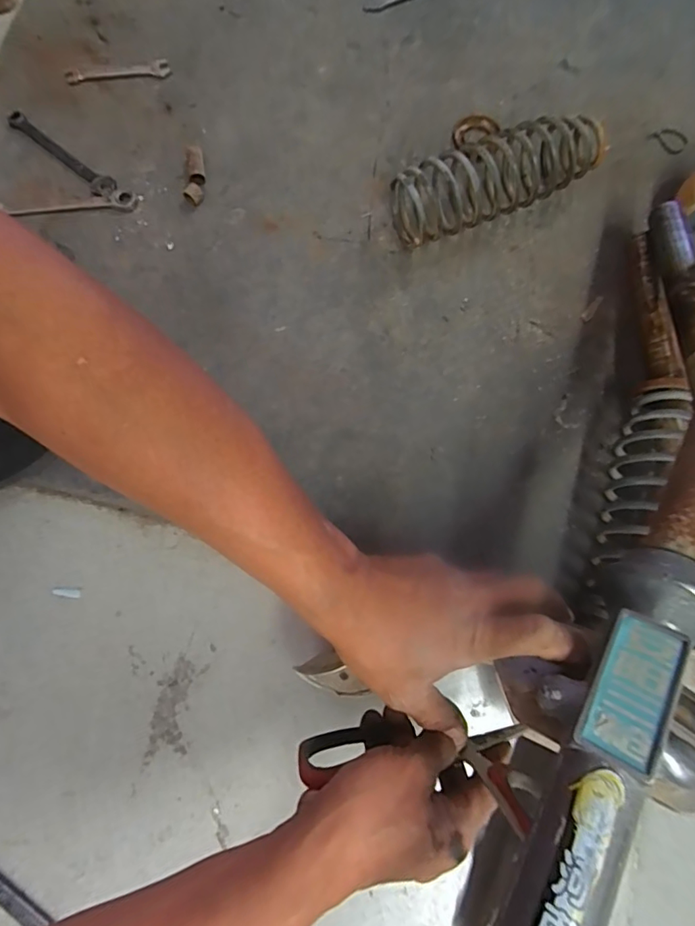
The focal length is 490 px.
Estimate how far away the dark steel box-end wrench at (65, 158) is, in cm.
54.4
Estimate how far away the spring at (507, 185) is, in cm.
50.8
